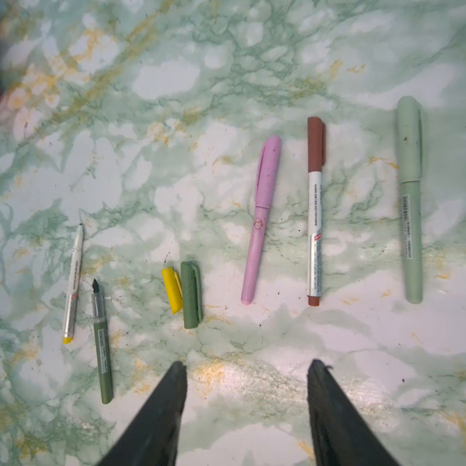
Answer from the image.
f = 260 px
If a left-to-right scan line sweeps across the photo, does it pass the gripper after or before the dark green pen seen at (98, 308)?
After.

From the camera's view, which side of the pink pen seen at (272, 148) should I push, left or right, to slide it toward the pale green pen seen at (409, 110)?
Left.

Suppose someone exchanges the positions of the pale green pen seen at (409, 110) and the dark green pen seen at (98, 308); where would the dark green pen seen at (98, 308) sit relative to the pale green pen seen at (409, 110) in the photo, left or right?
Right.

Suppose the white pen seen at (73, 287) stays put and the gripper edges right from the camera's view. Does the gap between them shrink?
No.

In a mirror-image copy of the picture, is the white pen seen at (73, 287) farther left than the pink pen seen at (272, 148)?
No.

